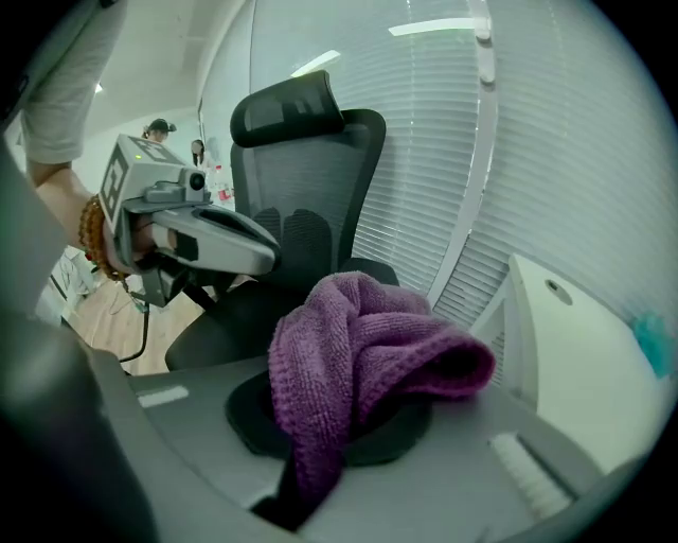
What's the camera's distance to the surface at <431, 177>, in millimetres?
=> 325mm.
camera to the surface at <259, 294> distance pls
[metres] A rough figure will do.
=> 0.55m.
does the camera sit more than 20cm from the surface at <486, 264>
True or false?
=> True.
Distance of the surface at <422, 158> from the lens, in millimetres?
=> 319mm.
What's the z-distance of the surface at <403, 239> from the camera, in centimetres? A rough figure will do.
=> 45cm.
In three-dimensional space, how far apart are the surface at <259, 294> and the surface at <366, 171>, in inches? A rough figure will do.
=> 21in.
